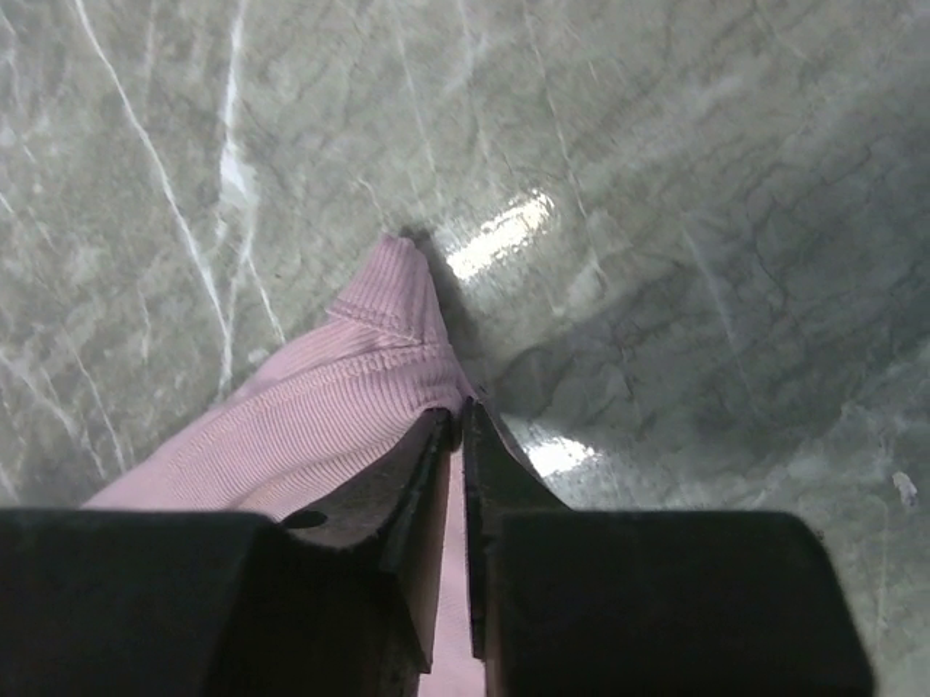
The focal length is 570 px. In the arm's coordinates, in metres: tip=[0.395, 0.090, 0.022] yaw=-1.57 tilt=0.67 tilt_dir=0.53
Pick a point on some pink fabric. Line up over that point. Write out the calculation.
Pink fabric: pixel (330, 402)
Where the gripper would land: (456, 416)
Gap right in the image ≈ -0.036 m
Gap up in the image ≈ 0.000 m
Image right, in the arm's axes = (cos(yaw), sin(yaw)) = (cos(-1.57), sin(-1.57)) = (0.001, -1.000)
Image up, in the arm's axes = (-sin(yaw), cos(yaw)) = (1.000, 0.001)
Move = gap right × image right + gap up × image up = -0.036 × (0.001, -1.000) + 0.000 × (1.000, 0.001) = (0.000, 0.036) m
Target = tip + move = (0.395, 0.090) + (0.000, 0.036) = (0.395, 0.126) m
Length of the move = √(0.000² + 0.036²) = 0.036 m
Lined up already (within 0.02 m)? 0.036 ≥ 0.02, so no
